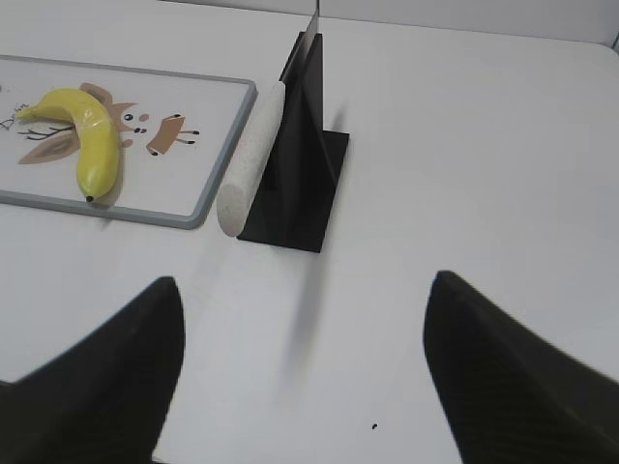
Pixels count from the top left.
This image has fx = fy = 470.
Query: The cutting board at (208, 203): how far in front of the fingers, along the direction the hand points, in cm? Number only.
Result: 31.9
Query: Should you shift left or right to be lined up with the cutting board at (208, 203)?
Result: left
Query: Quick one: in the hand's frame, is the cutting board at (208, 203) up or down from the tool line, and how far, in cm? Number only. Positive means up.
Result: -10.4
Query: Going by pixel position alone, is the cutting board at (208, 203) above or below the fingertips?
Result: above
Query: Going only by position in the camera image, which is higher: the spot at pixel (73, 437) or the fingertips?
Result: the fingertips
